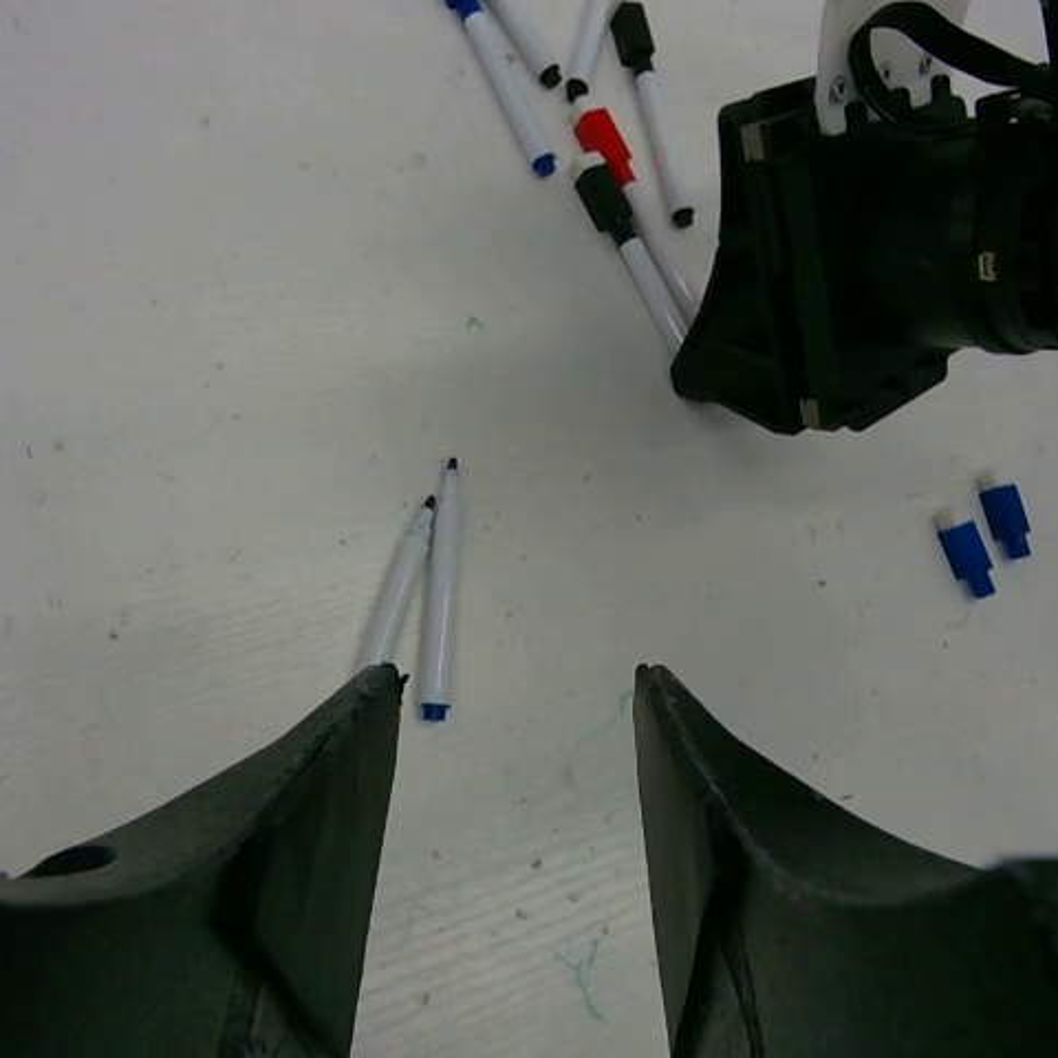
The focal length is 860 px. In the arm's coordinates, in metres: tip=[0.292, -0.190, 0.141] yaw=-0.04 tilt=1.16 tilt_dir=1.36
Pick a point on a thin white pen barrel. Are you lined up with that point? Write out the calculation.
Thin white pen barrel: at (646, 82)
Going straight down, the gripper lands at: (389, 728)
Offset right in the image ≈ 0.092 m
Offset up in the image ≈ 0.274 m
Image right, in the arm's axes = (cos(yaw), sin(yaw)) = (cos(-0.04), sin(-0.04)) = (0.999, -0.040)
Image up, in the arm's axes = (-sin(yaw), cos(yaw)) = (0.040, 0.999)
Move = offset right × image right + offset up × image up = 0.092 × (0.999, -0.040) + 0.274 × (0.040, 0.999) = (0.103, 0.270) m
Target = tip + move = (0.292, -0.190) + (0.103, 0.270) = (0.395, 0.080) m
Distance to move = √(0.103² + 0.270²) = 0.289 m
Lined up (within 0.02 m)? 0.289 ≥ 0.02, so no
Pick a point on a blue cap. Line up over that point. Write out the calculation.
Blue cap: at (962, 541)
Going straight down, the gripper lands at: (389, 728)
Offset right in the image ≈ 0.241 m
Offset up in the image ≈ 0.085 m
Image right, in the arm's axes = (cos(yaw), sin(yaw)) = (cos(-0.04), sin(-0.04)) = (0.999, -0.040)
Image up, in the arm's axes = (-sin(yaw), cos(yaw)) = (0.040, 0.999)
Move = offset right × image right + offset up × image up = 0.241 × (0.999, -0.040) + 0.085 × (0.040, 0.999) = (0.244, 0.075) m
Target = tip + move = (0.292, -0.190) + (0.244, 0.075) = (0.536, -0.115) m
Distance to move = √(0.244² + 0.075²) = 0.255 m
Lined up to begin with (within 0.02 m)? 0.255 ≥ 0.02, so no
